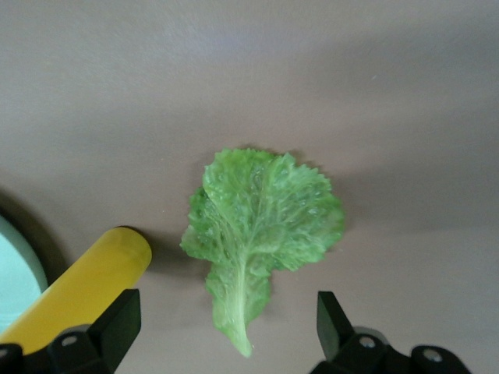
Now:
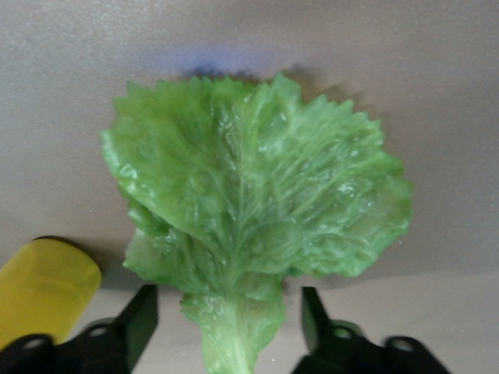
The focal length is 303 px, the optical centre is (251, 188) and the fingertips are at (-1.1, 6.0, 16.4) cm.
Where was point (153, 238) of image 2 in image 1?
[198, 232]
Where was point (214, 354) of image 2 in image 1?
[223, 315]
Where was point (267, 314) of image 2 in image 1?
[259, 291]
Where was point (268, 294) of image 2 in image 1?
[263, 274]
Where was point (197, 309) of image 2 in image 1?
[217, 281]
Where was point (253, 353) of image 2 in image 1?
[246, 319]
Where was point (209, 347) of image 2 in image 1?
[220, 309]
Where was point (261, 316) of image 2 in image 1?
[255, 291]
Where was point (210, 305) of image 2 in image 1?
[226, 277]
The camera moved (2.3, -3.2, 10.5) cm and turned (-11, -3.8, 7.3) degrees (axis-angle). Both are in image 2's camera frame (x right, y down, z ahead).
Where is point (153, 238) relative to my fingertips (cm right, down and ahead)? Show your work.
In image 1: (198, 232)
Lens distortion: small
Corrected for the turn = (198, 232) rotated by (11, 3.8, -7.3) degrees = (221, 178)
Parallax in x = 221 - 153 = 68 px
Pixels from centre = 221 - 251 = -30 px
Depth = (focal length · move right - pixels from centre · move ahead) / parallax = (303 · 2.3 - (-30) · 10.5) / 68 = (696.9 - (-315)) / 68 = 1011.9 / 68 = 14.9 cm
Right of the camera = (x - centre x) · depth / focal length = (153 - 251) · 14.9 / 303 = -4.8 cm
Down from the camera = (y - centre y) · depth / focal length = (238 - 188) · 14.9 / 303 = 2.5 cm
Offset = (right, down, depth) - fingertips = (-4.8, 2.5, 14.9) - (-1.1, 6.0, 16.4) = (-3.7, -3.5, -1.5) cm
Between the fingers? no
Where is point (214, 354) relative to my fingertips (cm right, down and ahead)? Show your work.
In image 1: (223, 315)
Lens distortion: small
Corrected for the turn = (223, 315) rotated by (11, 3.8, -7.3) degrees = (256, 252)
Parallax in y = 252 - 354 = -102 px
Pixels from centre = 252 - 188 = 64 px
Depth = (focal length · move down - pixels from centre · move ahead) / parallax = (303 · (-3.2) - 64 · 10.5) / (-102) = (-969.6 - 672) / (-102) = -1641.6 / (-102) = 16.1 cm
Right of the camera ≈ -2.0 cm
Down from the camera ≈ 9.0 cm
Offset = (right, down, depth) - fingertips = (-2.0, 9.0, 16.1) - (-1.1, 6.0, 16.4) = (-0.9, 3.0, -0.3) cm
Between the fingers? no
